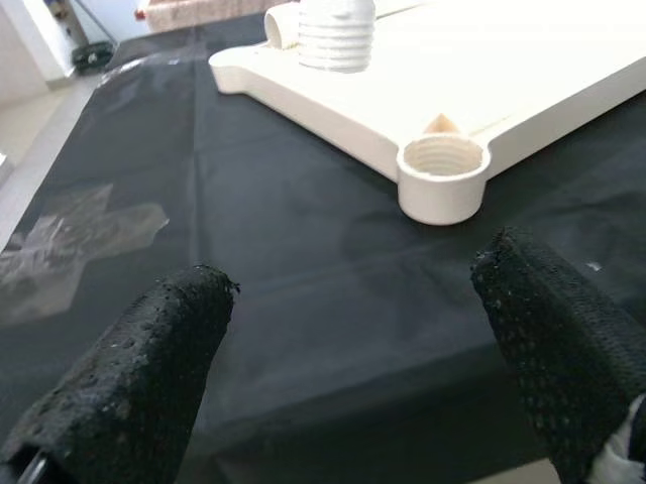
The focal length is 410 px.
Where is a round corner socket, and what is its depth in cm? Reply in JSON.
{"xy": [442, 166], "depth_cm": 26.8}
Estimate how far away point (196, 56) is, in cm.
60.2
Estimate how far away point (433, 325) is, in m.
0.200
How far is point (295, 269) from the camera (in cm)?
24.2
